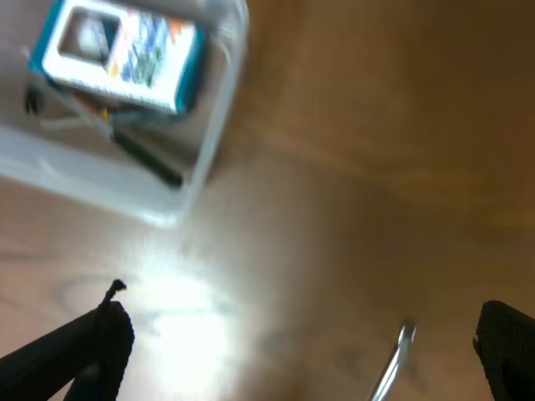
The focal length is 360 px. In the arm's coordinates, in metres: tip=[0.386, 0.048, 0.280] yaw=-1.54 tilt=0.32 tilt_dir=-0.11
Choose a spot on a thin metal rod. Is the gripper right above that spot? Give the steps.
Thin metal rod: pixel (399, 354)
Where the gripper would land: (289, 200)
Error right in the image ≈ 0.126 m
Error up in the image ≈ -0.180 m
Image right, in the arm's axes = (cos(yaw), sin(yaw)) = (cos(-1.54), sin(-1.54)) = (0.031, -1.000)
Image up, in the arm's axes = (-sin(yaw), cos(yaw)) = (1.000, 0.031)
Move = error right · image right + error up · image up = 0.126 · (0.031, -1.000) + (-0.180) · (1.000, 0.031) = (-0.176, -0.132) m
New position = tip + move = (0.386, 0.048) + (-0.176, -0.132) = (0.210, -0.084) m
Length of the move = √((-0.176)² + (-0.132)²) = 0.220 m
Lined up (within 0.02 m)? 0.220 ≥ 0.02, so no
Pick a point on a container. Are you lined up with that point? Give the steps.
Container: pixel (62, 160)
Where the gripper would land: (289, 200)
Error right in the image ≈ -0.236 m
Error up in the image ≈ 0.042 m
Image right, in the arm's axes = (cos(yaw), sin(yaw)) = (cos(-1.54), sin(-1.54)) = (0.031, -1.000)
Image up, in the arm's axes = (-sin(yaw), cos(yaw)) = (1.000, 0.031)
Move = error right · image right + error up · image up = -0.236 · (0.031, -1.000) + 0.042 · (1.000, 0.031) = (0.035, 0.237) m
New position = tip + move = (0.386, 0.048) + (0.035, 0.237) = (0.421, 0.285) m
Length of the move = √(0.035² + 0.237²) = 0.240 m
Lined up (within 0.02 m)? 0.240 ≥ 0.02, so no
